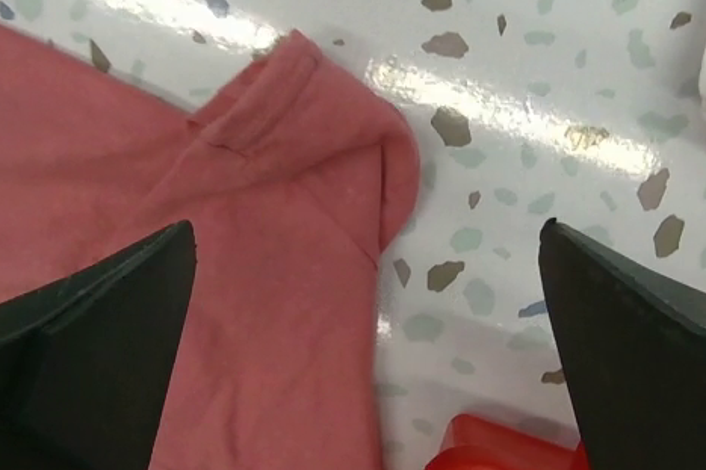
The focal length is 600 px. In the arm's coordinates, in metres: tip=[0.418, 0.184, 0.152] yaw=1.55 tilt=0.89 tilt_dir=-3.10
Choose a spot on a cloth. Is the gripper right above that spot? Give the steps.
Cloth: at (23, 165)
Where the gripper would land: (389, 208)
Offset right in the image ~ -0.185 m
Offset up in the image ~ 0.019 m
Image right, in the arm's axes = (cos(yaw), sin(yaw)) = (cos(1.55), sin(1.55)) = (0.021, 1.000)
Image up, in the arm's axes = (-sin(yaw), cos(yaw)) = (-1.000, 0.021)
Move = offset right * image right + offset up * image up = -0.185 * (0.021, 1.000) + 0.019 * (-1.000, 0.021) = (-0.023, -0.185) m
Target = tip + move = (0.418, 0.184) + (-0.023, -0.185) = (0.395, -0.001) m
Length of the move = sqrt((-0.023)**2 + (-0.185)**2) = 0.186 m
Lined up (within 0.02 m)? 0.186 >= 0.02, so no
